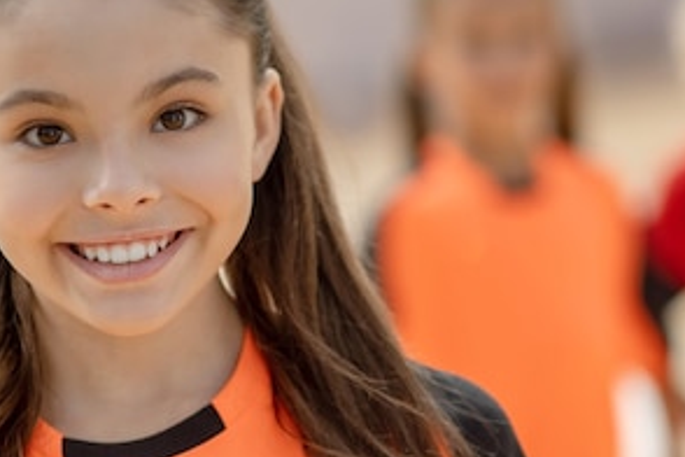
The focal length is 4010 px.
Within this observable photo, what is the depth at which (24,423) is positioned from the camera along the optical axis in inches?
111

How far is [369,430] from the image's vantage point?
282 centimetres

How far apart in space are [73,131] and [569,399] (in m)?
2.49

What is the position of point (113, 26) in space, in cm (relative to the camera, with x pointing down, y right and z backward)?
(-13, -15, -262)

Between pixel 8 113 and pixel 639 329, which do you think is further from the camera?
pixel 639 329

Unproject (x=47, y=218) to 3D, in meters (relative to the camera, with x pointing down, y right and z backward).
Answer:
(-0.01, -0.20, -2.66)

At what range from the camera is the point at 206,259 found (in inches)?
108

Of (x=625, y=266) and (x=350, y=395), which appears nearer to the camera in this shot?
(x=350, y=395)

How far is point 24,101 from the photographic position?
8.63 feet

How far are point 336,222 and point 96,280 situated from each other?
13.7 inches

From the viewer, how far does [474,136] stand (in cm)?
548

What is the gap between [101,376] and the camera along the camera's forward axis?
2.86m

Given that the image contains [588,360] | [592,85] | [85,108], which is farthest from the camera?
[592,85]

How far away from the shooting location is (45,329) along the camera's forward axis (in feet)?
9.52

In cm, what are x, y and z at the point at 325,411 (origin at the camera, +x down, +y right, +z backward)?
(13, -1, -286)

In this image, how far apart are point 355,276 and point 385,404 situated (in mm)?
165

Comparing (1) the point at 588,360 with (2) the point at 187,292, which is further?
(1) the point at 588,360

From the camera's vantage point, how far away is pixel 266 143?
2.91 metres

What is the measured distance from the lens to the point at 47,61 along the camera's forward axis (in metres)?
2.63

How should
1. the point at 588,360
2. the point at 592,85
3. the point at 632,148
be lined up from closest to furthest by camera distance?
the point at 588,360, the point at 632,148, the point at 592,85

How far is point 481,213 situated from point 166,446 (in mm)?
2501

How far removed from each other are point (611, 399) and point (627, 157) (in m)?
10.9

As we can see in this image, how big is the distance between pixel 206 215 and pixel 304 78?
41cm
